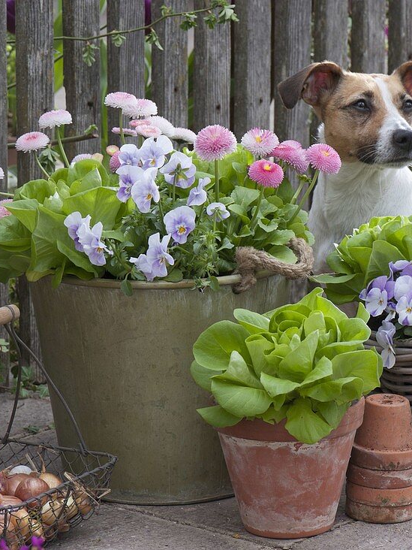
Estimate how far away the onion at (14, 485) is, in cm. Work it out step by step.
Endpoints: (20, 473), (4, 495)
Physical size ≈ 7.3 cm
Apparent size = √((20 - 4)² + (495 - 473)²) = 27 px
Focal length ≈ 950 px
Distance from the camera = focal length · physical size / apparent size = 950 · 7.3 / 27 = 256.9 cm
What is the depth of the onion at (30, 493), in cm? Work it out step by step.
Endpoints: (40, 478), (22, 502)
Physical size ≈ 7.9 cm
Apparent size = √((40 - 22)² + (502 - 478)²) = 30 px
Distance from the camera = focal length · physical size / apparent size = 950 · 7.9 / 30 = 250.2 cm
